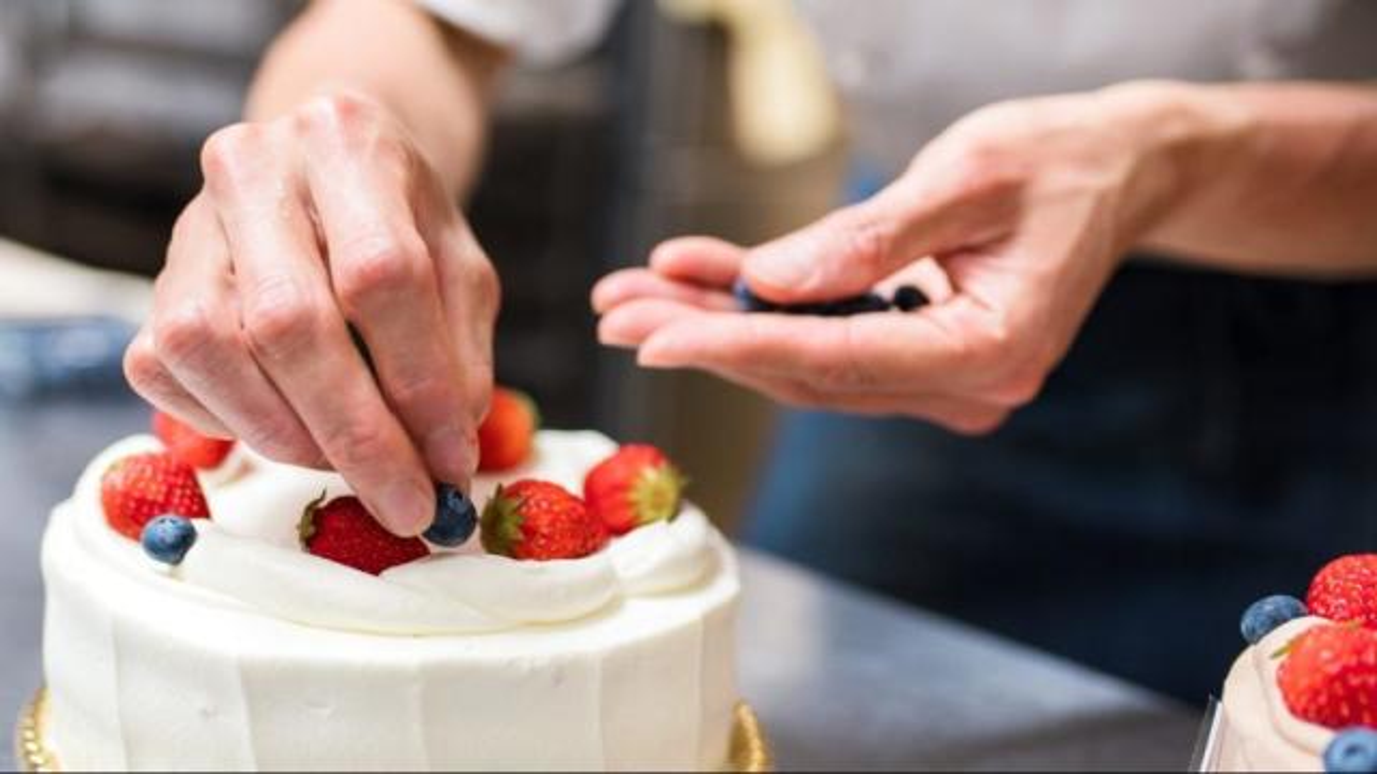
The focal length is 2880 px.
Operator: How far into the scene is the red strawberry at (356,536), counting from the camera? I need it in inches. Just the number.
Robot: 27.6
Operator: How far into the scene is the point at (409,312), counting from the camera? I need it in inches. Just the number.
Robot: 26.3
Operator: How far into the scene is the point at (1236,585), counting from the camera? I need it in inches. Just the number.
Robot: 36.5
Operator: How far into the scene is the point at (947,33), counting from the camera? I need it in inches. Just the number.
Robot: 37.1
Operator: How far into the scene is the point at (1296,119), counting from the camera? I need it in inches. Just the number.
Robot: 32.3
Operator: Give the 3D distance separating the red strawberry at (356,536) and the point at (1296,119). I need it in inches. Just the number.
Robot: 11.9
